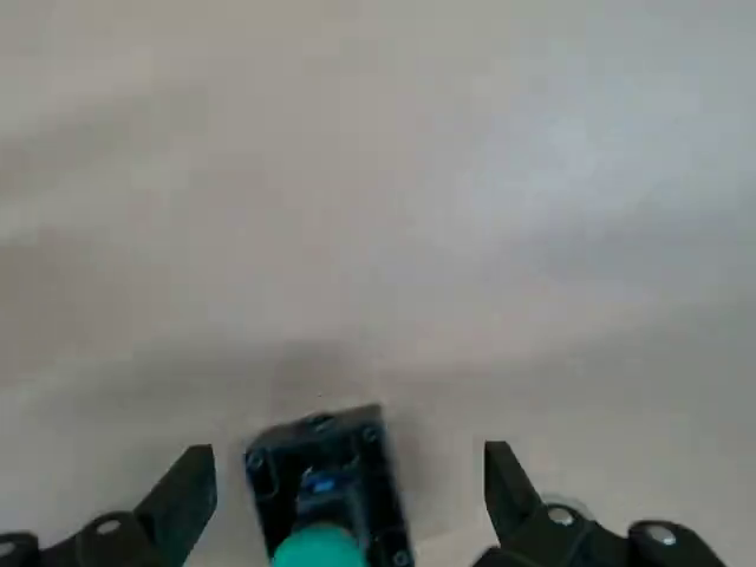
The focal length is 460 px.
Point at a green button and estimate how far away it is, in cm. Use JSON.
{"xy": [317, 545], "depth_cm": 19.2}
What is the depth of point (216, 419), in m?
0.259
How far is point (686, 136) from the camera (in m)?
0.243
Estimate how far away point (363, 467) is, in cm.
22.8
